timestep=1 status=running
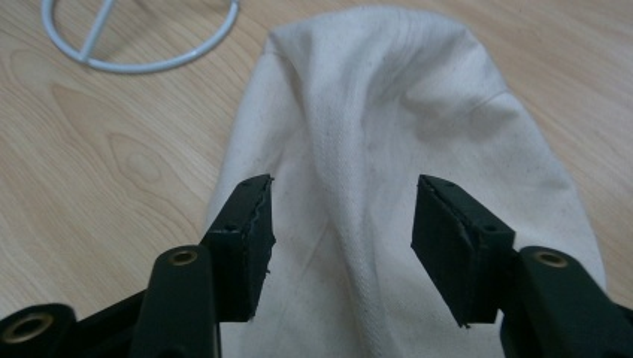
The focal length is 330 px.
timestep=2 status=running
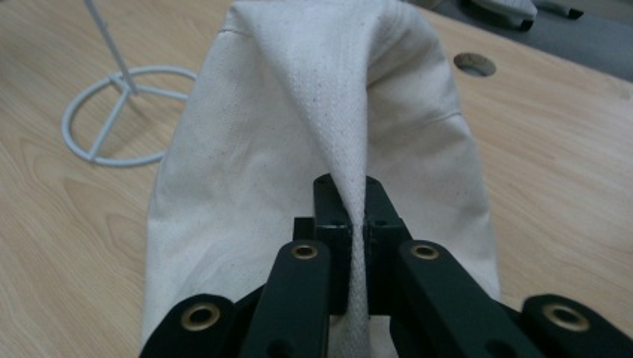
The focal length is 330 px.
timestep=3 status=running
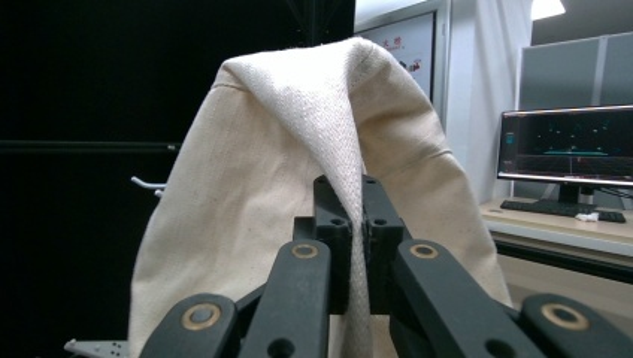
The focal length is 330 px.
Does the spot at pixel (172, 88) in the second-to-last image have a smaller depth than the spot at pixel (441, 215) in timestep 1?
no

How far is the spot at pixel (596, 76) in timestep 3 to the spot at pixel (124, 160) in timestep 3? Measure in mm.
2135

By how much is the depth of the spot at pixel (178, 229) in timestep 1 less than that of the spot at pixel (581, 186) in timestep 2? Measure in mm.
100

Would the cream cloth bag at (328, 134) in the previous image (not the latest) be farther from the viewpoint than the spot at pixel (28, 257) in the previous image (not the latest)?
no

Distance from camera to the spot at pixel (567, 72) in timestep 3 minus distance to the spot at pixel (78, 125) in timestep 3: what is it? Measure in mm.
616

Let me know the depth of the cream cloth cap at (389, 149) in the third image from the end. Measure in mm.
180

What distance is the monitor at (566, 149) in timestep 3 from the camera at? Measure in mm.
1530

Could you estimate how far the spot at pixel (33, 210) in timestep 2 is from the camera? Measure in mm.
241

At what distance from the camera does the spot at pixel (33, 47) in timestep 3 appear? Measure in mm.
944

